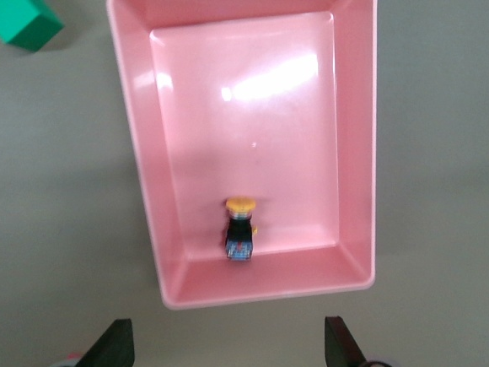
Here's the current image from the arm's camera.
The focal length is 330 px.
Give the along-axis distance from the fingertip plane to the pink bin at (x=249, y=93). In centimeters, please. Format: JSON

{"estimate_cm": 26.0}

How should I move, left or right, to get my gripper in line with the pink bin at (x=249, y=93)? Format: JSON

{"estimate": "right"}

